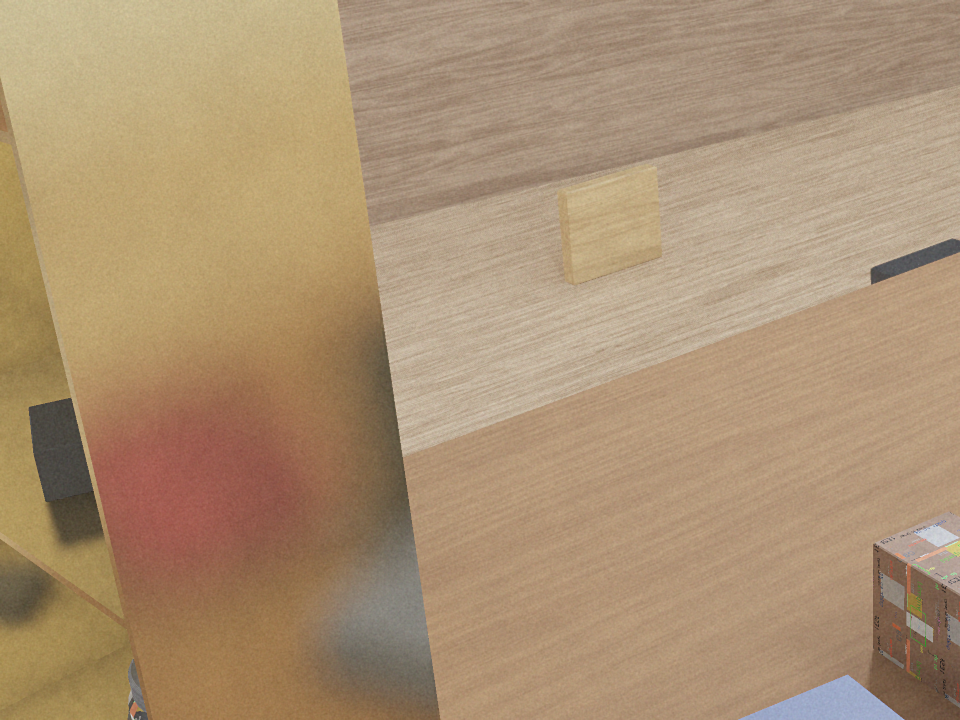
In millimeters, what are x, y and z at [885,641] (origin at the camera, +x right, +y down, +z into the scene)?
(262, 182, 990)

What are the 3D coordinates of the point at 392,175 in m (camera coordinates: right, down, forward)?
(-0.243, -0.513, 4.263)

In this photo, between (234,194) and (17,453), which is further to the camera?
(17,453)

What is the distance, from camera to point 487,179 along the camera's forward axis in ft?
14.39

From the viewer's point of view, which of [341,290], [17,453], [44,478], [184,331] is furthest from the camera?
[17,453]

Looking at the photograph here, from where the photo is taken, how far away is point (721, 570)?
1.11m

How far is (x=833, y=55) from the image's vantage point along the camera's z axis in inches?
185.74

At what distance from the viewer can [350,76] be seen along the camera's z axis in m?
4.12

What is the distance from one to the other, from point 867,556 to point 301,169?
0.59 meters

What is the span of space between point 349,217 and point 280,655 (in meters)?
0.22

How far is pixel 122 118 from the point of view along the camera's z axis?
629 mm

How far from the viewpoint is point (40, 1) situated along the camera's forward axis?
59.3cm

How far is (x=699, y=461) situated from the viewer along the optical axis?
1262 millimetres

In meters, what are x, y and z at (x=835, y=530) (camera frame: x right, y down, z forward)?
(0.265, 0.127, 1.143)

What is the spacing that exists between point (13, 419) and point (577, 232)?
110.95 inches

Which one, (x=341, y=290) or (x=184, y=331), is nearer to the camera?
(x=184, y=331)

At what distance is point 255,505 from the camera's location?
72.4cm

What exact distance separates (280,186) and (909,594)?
19.55 inches

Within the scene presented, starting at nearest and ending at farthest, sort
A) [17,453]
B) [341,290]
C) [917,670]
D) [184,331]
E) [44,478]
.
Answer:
1. [184,331]
2. [341,290]
3. [44,478]
4. [17,453]
5. [917,670]

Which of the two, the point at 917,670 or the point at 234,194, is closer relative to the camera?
the point at 234,194

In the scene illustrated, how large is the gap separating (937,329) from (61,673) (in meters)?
0.85

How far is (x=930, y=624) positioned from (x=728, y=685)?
134mm

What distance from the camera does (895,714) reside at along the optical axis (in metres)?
0.88
